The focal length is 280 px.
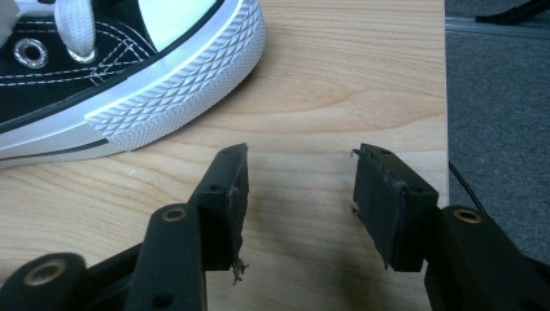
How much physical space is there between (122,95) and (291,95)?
0.248 ft

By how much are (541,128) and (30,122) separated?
109.5 centimetres

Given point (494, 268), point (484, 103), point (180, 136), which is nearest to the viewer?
point (494, 268)

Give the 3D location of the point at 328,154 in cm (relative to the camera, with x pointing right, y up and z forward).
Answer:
(2.4, 0.0, 12.2)

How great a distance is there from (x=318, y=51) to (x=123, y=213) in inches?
4.99

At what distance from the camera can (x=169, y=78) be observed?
11.0 cm

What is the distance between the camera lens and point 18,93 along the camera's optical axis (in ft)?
0.339

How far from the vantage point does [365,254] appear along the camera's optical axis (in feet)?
0.328

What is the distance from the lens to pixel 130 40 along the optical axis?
0.351 ft

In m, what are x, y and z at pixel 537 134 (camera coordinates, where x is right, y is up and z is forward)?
(0.740, 0.059, 0.788)

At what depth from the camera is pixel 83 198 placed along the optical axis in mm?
124

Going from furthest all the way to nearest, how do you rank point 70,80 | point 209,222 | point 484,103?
point 484,103, point 70,80, point 209,222

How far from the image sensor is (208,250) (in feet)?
0.242

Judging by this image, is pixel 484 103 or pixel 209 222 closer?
pixel 209 222

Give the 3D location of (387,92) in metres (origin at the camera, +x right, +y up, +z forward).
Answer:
(0.055, 0.030, 0.137)

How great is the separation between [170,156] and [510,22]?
132.7 cm

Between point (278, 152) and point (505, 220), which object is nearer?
point (278, 152)

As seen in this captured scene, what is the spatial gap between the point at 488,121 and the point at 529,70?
0.272 metres

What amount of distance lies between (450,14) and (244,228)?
133.3cm

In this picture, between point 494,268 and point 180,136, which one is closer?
point 494,268

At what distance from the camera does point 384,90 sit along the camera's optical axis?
0.452ft

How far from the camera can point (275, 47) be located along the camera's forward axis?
0.533ft

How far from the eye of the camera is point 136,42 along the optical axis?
10.8 centimetres
